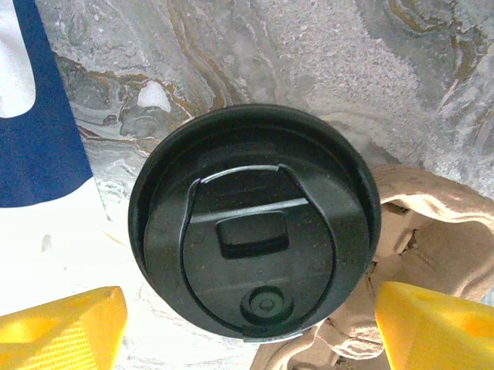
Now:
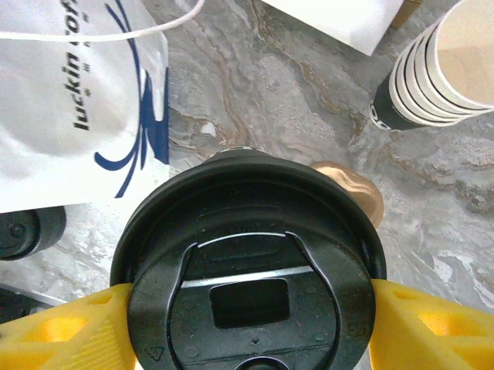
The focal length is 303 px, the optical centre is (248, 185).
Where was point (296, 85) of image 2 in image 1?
out of view
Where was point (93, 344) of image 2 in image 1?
on the gripper
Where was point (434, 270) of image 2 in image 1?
out of view
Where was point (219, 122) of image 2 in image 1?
[173, 79]
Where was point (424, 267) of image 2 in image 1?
out of view
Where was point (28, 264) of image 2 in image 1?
out of view
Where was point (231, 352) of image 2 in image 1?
moved
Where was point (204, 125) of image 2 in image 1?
[141, 89]
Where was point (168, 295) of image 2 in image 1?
moved
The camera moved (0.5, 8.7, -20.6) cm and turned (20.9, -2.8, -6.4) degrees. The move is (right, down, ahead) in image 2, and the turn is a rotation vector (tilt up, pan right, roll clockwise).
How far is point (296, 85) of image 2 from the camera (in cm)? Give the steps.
Match in image 1: out of view, so can't triangulate
Depth by eye ≈ 40.5 cm
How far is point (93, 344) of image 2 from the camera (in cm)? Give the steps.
Match in image 1: it moves with the camera, so can't triangulate
Depth by eye ≈ 6.5 cm
